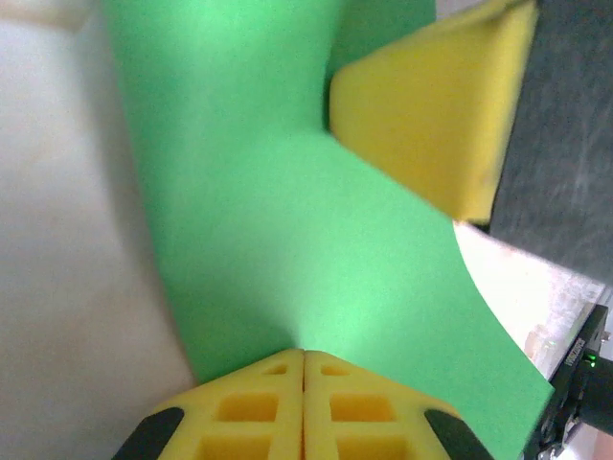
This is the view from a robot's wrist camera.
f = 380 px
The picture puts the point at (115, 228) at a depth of 60 mm.
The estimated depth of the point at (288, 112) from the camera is 78 mm.
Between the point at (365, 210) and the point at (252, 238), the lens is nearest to the point at (252, 238).
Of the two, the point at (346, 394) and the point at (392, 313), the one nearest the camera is the point at (346, 394).
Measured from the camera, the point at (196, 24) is 62 mm away.
